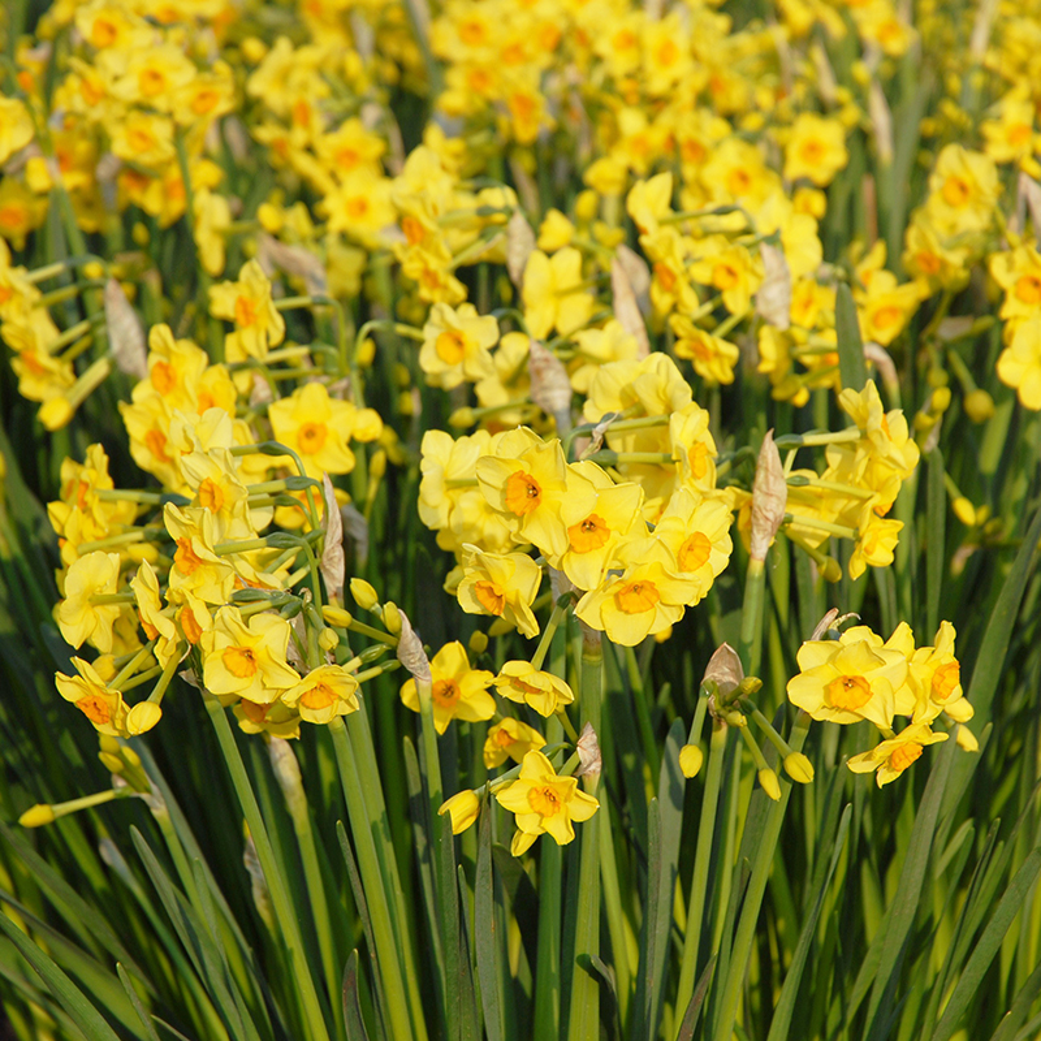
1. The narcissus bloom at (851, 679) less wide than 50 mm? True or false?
True
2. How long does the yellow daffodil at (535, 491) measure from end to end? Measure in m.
~0.038 m
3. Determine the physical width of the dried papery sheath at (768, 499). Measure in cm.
~1.1 cm
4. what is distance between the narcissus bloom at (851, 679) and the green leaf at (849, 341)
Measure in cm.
~17.6 cm
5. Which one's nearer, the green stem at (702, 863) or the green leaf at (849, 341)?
The green stem
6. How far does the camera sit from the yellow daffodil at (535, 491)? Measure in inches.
~18.4 in
